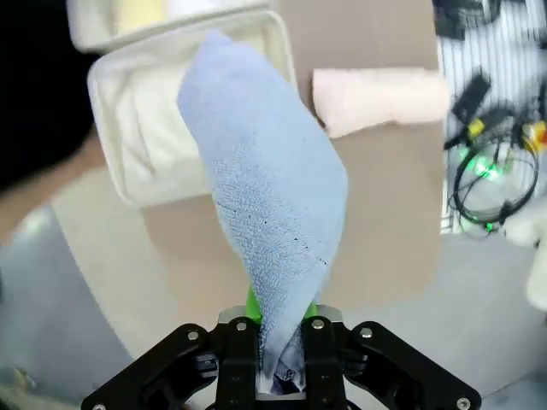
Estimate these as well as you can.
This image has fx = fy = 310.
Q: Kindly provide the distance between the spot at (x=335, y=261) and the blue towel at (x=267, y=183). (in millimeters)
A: approximately 499 mm
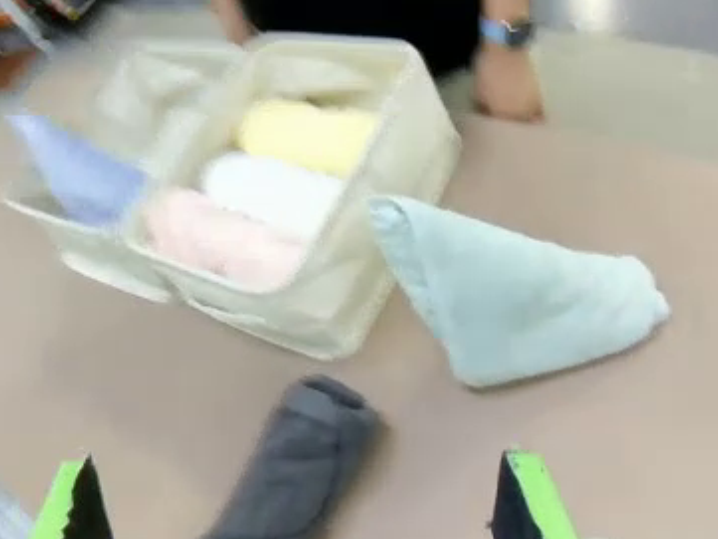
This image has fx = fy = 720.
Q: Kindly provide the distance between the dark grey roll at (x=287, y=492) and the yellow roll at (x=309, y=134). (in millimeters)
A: approximately 359 mm
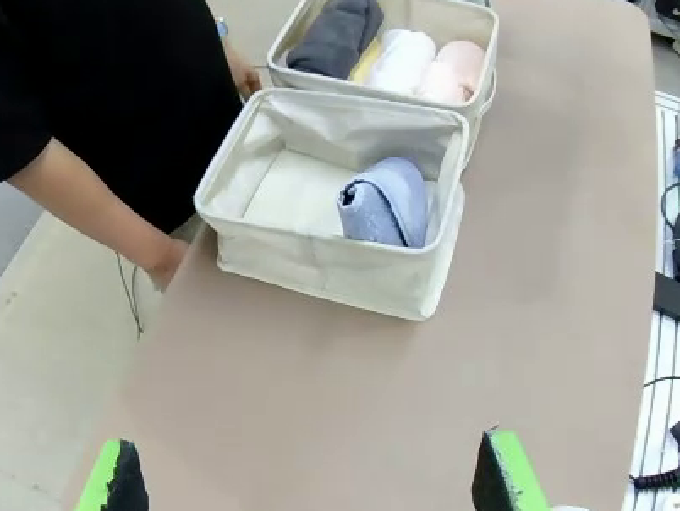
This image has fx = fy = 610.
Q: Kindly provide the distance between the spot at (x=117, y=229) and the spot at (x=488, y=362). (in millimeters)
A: approximately 480 mm
